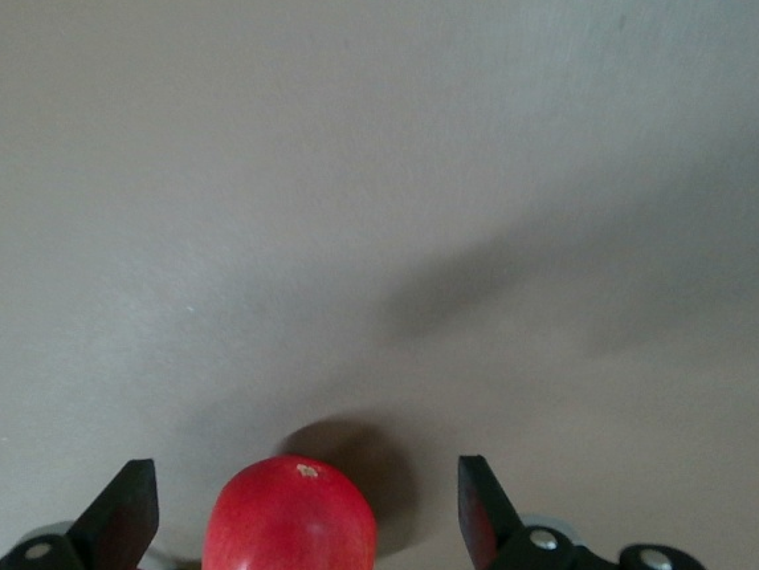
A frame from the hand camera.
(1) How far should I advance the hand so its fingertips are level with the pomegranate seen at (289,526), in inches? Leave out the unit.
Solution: 1.4
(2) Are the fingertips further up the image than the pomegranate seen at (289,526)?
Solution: yes
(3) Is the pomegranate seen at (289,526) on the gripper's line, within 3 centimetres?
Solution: no
